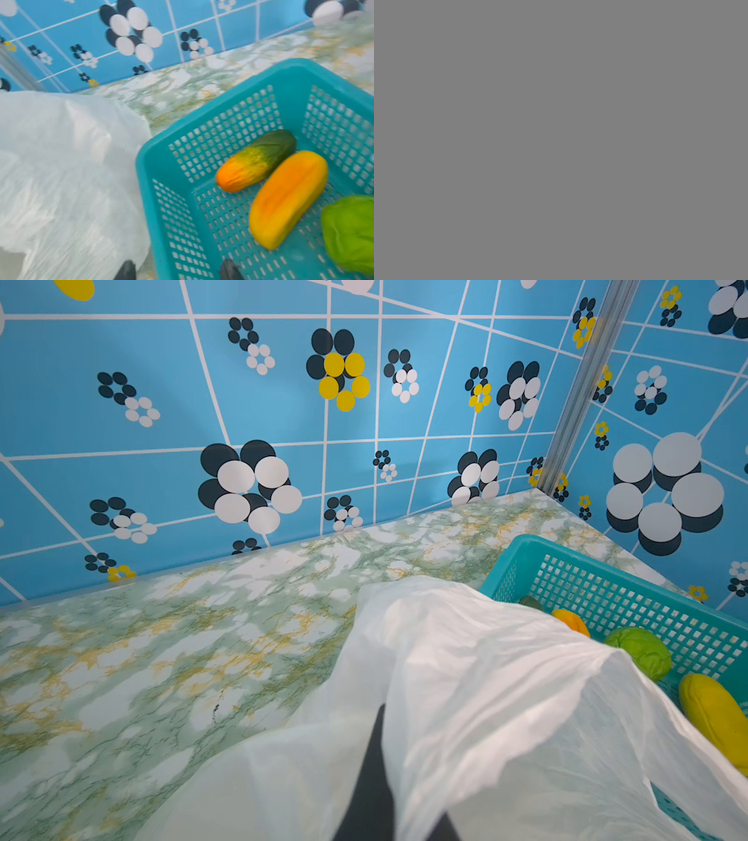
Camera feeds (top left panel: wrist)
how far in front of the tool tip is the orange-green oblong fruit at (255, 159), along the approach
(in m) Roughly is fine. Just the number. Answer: 0.20
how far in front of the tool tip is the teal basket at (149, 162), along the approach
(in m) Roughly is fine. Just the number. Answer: 0.21
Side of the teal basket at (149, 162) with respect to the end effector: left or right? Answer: left
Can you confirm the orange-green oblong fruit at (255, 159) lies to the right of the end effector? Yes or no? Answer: Yes.
